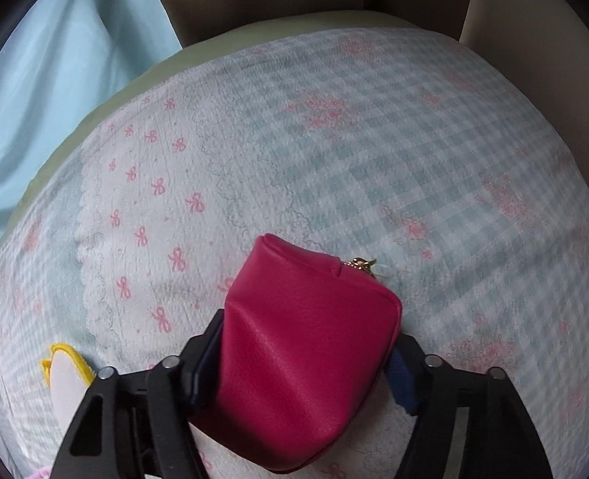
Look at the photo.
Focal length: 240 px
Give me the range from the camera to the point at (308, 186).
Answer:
Around 136 mm.
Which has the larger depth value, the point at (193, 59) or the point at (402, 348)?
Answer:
The point at (193, 59) lies farther out.
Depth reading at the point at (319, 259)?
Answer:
96 mm from the camera.
